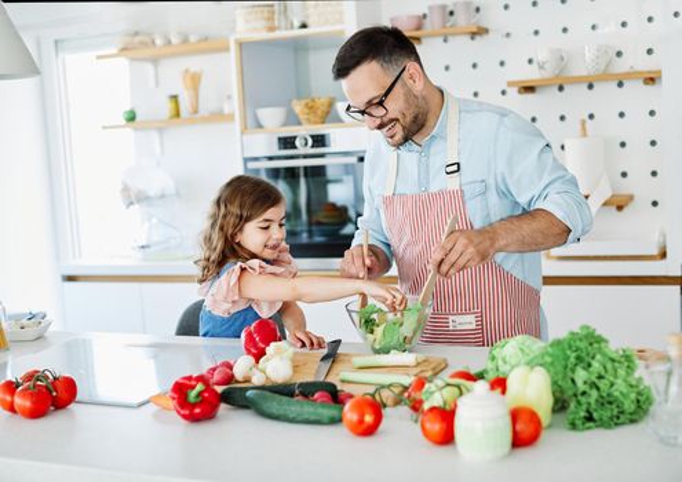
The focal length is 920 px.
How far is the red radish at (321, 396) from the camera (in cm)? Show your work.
Edges: (310, 398), (334, 400)
Actual span ≈ 4.6 cm
Apparent span = √((334 − 310)² + (400 − 398)²) = 24 px
Distance = focal length × actual span / apparent span = 920 × 4.6 / 24 = 176.3 cm
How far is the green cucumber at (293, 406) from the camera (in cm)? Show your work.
Edges: (245, 401), (341, 418)
Actual span ≈ 18.0 cm
Apparent span = √((341 − 245)² + (418 − 401)²) = 97 px
Distance = focal length × actual span / apparent span = 920 × 18.0 / 97 = 170.7 cm
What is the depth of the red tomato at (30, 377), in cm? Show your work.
Edges: (21, 383), (40, 370)
Actual span ≈ 4.8 cm
Apparent span = √((40 − 21)² + (383 − 370)²) = 23 px
Distance = focal length × actual span / apparent span = 920 × 4.8 / 23 = 192.0 cm
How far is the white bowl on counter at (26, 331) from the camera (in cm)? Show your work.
Edges: (6, 332), (49, 328)
Actual span ≈ 12.8 cm
Apparent span = √((49 − 6)² + (332 − 328)²) = 43 px
Distance = focal length × actual span / apparent span = 920 × 12.8 / 43 = 273.9 cm
